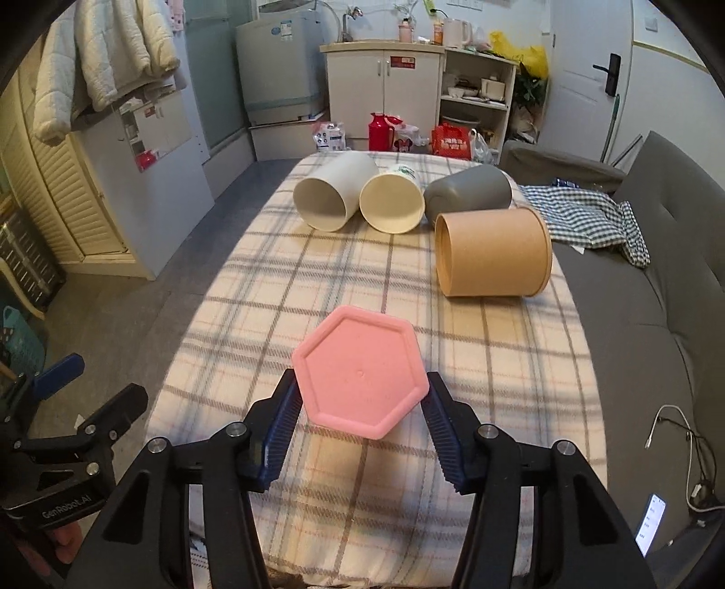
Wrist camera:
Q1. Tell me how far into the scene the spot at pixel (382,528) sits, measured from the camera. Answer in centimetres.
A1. About 13.6 centimetres

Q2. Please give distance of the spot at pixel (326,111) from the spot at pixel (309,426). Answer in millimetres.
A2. About 2014 millimetres

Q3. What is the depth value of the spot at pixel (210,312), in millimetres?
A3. About 246 millimetres

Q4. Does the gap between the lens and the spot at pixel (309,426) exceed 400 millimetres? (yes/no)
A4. No

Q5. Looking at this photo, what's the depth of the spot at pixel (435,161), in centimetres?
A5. About 44.6 centimetres

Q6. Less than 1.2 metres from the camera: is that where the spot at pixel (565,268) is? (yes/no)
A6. Yes

